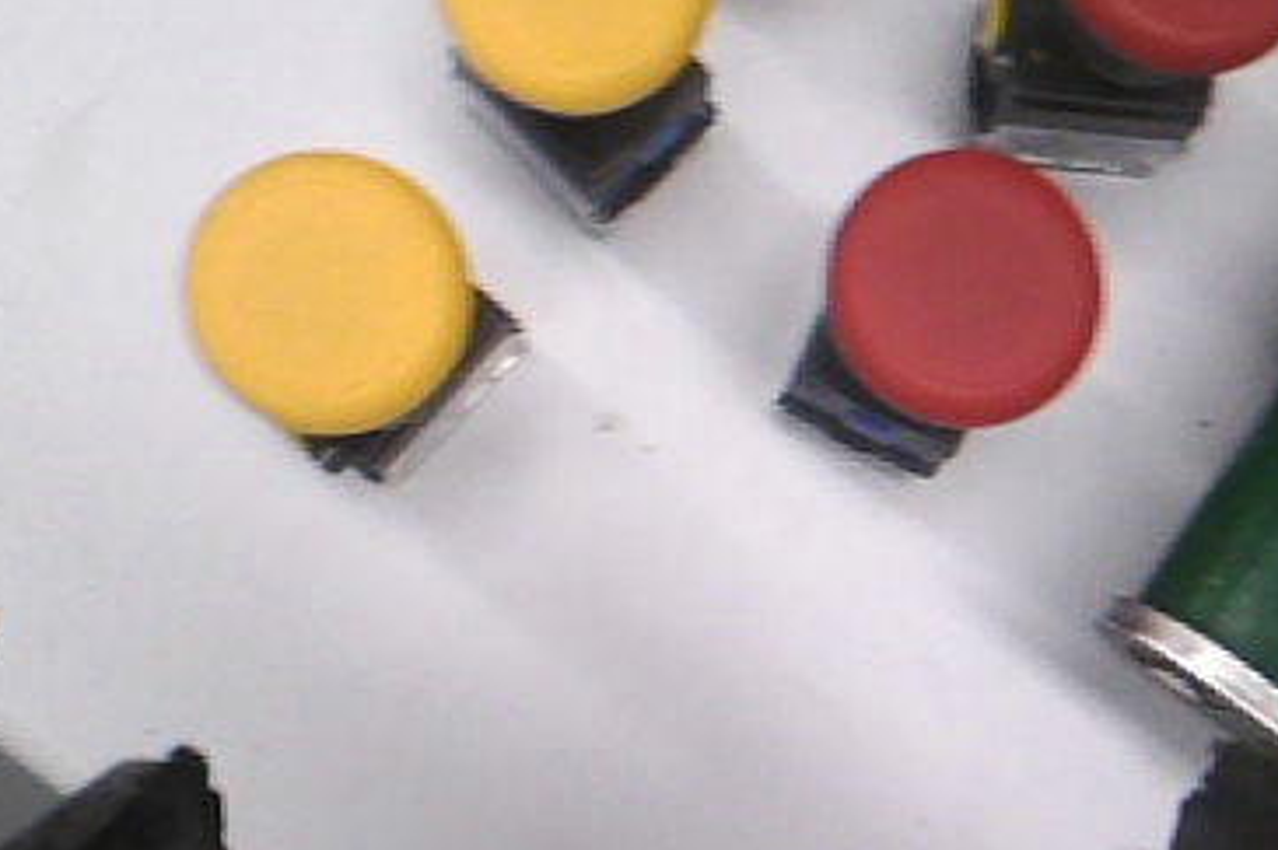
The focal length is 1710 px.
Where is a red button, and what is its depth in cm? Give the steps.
Position in the image: (964, 264)
Edges: (866, 190), (1062, 386)
Size in pixels = √((1062 - 866)² + (386 - 190)²) = 277 px
Real size ≈ 3.8 cm
Depth = focal length × real size / size in pixels = 1710 × 3.8 / 277 = 23.5 cm
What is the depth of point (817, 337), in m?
0.273
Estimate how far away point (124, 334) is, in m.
0.301
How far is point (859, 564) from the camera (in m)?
0.304
